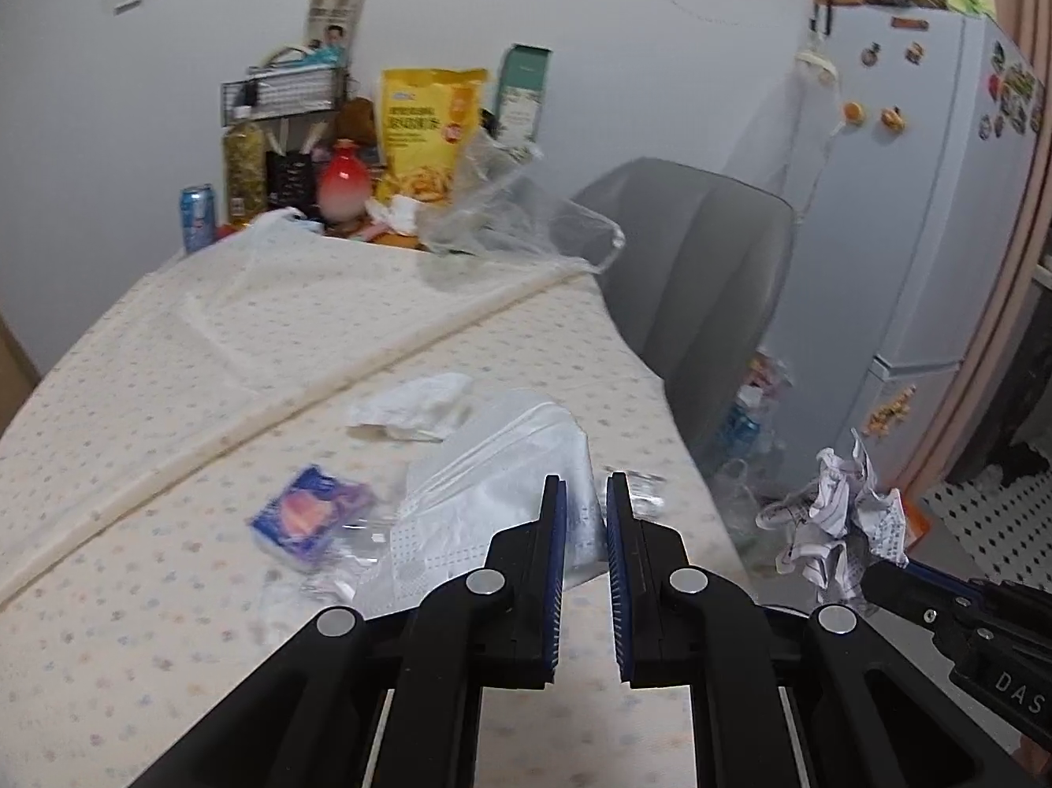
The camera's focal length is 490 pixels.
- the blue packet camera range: 0.24 m.
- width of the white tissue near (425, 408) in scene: 0.04 m.
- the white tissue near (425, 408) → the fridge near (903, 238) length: 1.03 m.
